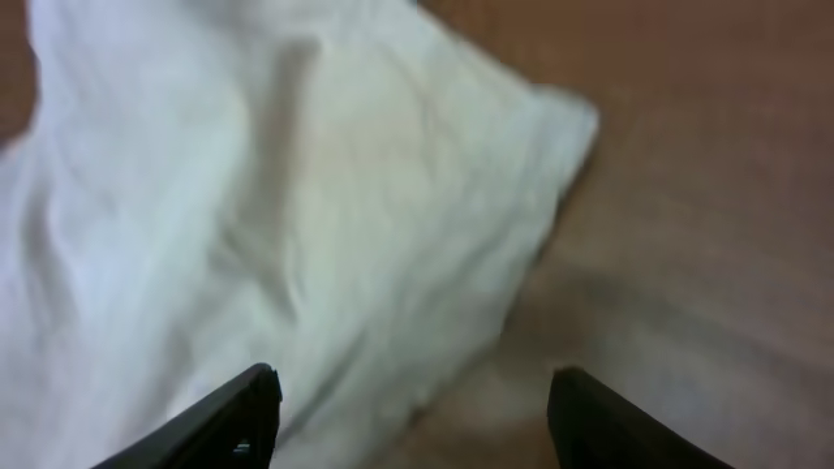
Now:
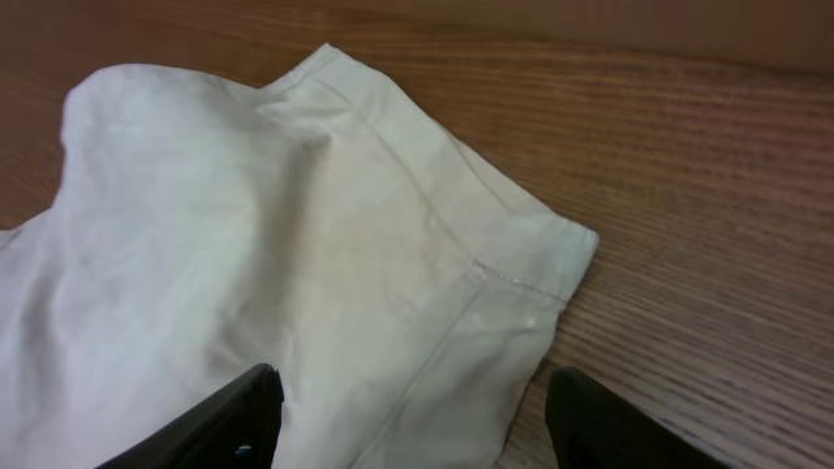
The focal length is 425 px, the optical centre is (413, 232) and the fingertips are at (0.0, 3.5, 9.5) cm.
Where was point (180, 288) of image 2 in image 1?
[176, 195]
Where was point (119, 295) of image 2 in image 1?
[114, 204]
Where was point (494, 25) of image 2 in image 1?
out of view
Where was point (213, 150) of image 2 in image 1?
[197, 52]
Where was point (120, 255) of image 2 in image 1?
[111, 165]
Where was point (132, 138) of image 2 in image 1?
[109, 42]
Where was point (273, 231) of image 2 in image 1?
[266, 135]
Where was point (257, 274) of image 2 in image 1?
[252, 178]
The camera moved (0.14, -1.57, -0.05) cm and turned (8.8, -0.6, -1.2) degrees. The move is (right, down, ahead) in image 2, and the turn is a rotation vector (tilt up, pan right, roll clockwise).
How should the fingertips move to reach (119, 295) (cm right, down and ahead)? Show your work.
Same point in image 1: (114, 204)
Lens distortion: small
Without the rotation = (114, 204) rotated by (-8.8, 0.6, 1.2) degrees = (120, 263)
Disparity in y = 263 − 295 = -32 px
Pixels from centre = 263 − 232 = 31 px
Depth = (focal length × move down − pixels from centre × move ahead) ÷ disparity = (425 × (-1.57) − 31 × (-0.05)) ÷ (-32) = (-667.25 − (-1.55)) ÷ (-32) = -665.7 ÷ (-32) = 20.8 cm
Right of the camera ≈ -14.6 cm
Down from the camera ≈ 3.1 cm
From the fingertips = (right, down, depth) − fingertips = (-14.6, 3.1, 20.8) − (0.0, 3.5, 9.5) = (-14.6, -0.4, 11.3) cm
Between the fingers? no
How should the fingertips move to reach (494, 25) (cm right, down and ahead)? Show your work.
Same point in image 1: out of view, so can't triangulate
Depth ≈ 24.0 cm
Right of the camera = (x − centre x) × depth ÷ focal length = (494 − 413) × 24.0 ÷ 425 = 4.6 cm
Down from the camera = (y − centre y) × depth ÷ focal length = (25 − 232) × 24.0 ÷ 425 = -11.7 cm
From the fingertips = (right, down, depth) − fingertips = (4.6, -11.7, 24.0) − (0.0, 3.5, 9.5) = (4.6, -15.2, 14.5) cm
Between the fingers? no
